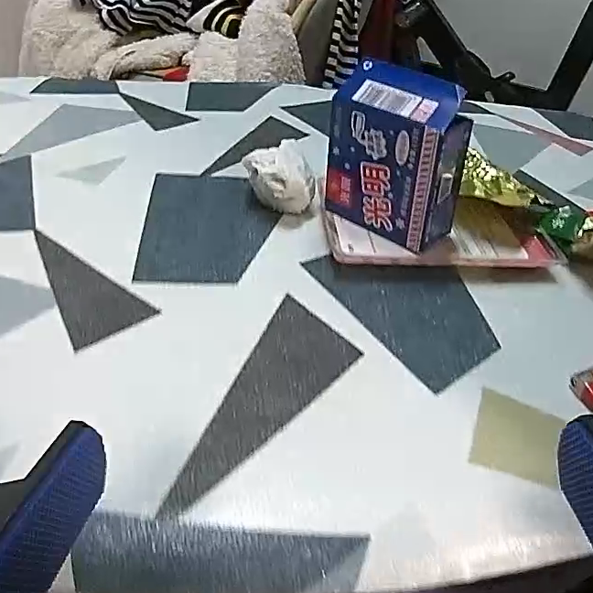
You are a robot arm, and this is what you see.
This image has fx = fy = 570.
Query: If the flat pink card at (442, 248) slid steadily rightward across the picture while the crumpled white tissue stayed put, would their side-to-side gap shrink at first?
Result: no
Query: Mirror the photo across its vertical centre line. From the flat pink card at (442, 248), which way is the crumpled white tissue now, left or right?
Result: right
